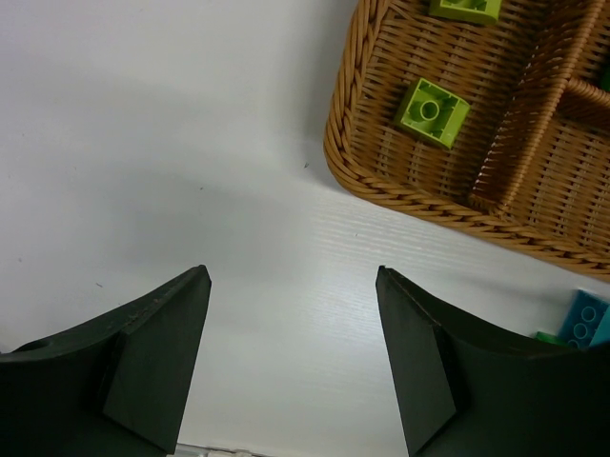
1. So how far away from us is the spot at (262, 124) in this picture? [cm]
27.4 cm
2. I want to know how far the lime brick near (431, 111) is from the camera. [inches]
10.0 in
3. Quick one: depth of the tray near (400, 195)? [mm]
234 mm
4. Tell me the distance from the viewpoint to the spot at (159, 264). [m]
0.293 m
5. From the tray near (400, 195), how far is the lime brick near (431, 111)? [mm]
69 mm
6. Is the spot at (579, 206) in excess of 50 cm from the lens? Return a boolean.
false
